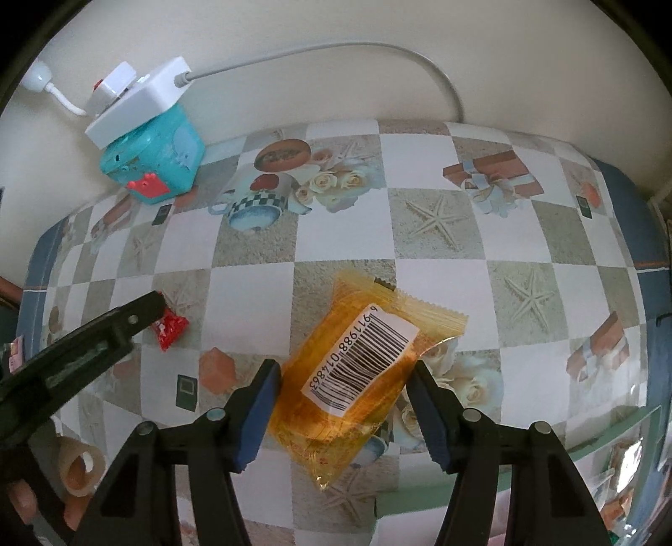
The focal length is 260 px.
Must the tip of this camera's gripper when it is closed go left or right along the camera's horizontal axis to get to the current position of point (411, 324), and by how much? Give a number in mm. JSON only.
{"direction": "right", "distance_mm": 29}

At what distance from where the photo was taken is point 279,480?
13.0cm

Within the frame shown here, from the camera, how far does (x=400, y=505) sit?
115mm

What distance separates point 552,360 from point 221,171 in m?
0.321

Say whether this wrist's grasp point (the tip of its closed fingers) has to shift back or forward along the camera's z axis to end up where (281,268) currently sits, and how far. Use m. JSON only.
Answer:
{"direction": "forward", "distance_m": 0.042}

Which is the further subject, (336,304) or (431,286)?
(431,286)

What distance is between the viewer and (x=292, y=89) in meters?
0.177

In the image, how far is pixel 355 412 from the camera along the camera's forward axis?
101mm

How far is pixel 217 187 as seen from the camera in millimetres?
203

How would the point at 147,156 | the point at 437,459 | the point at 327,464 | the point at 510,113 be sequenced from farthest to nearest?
1. the point at 510,113
2. the point at 147,156
3. the point at 327,464
4. the point at 437,459

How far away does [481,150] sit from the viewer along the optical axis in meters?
0.185

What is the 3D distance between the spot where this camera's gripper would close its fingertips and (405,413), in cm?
4.9

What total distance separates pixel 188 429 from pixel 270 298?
107 mm

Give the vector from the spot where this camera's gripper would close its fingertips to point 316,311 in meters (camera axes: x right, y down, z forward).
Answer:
(-0.016, -0.027, 0.030)

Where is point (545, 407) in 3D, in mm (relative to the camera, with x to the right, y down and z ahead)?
(141, 77, 123)

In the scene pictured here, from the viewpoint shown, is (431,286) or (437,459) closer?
(437,459)

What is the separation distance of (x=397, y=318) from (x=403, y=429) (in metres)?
0.075

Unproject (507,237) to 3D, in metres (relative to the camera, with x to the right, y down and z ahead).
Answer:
(0.126, -0.044, 0.162)

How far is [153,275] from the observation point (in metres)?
0.183

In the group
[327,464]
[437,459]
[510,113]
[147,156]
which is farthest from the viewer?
[510,113]

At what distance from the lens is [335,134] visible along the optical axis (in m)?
0.204

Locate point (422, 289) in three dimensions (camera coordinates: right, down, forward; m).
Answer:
(0.051, -0.004, 0.157)

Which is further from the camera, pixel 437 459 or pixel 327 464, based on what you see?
pixel 327 464

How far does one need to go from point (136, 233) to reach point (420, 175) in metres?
0.280

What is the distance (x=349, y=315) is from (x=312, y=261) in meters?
0.072

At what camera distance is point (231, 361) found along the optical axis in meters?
0.155

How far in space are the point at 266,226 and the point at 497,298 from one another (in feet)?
0.564
